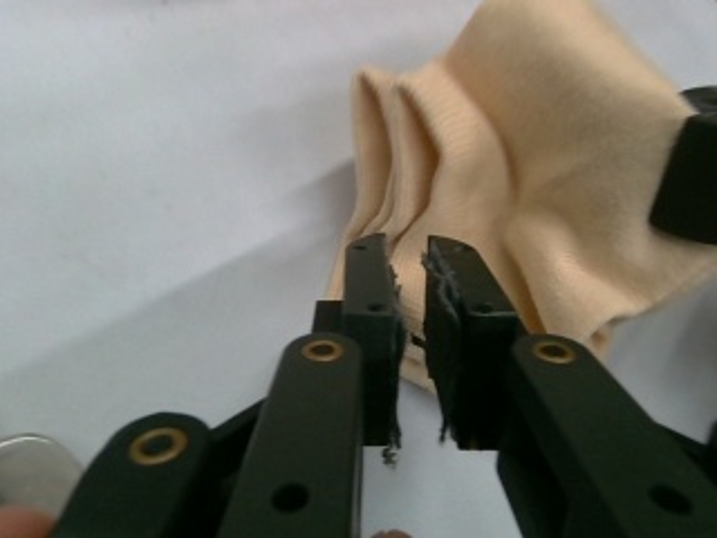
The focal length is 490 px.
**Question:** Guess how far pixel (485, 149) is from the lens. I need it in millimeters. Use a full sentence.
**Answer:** From where the picture was taken, pixel (485, 149) is about 102 millimeters away.

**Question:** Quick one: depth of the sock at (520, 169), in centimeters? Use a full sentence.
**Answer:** The distance from the camera to the sock at (520, 169) is 11.0 centimeters.

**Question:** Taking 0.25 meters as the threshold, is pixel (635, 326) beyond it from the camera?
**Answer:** no

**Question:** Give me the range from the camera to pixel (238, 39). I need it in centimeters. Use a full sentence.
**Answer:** Seen from the camera, pixel (238, 39) lies at a depth of 14.5 centimeters.

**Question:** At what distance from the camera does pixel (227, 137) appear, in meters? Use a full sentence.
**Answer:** The z-distance from the camera to pixel (227, 137) is 0.130 meters.

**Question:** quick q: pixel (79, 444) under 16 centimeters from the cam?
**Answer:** yes

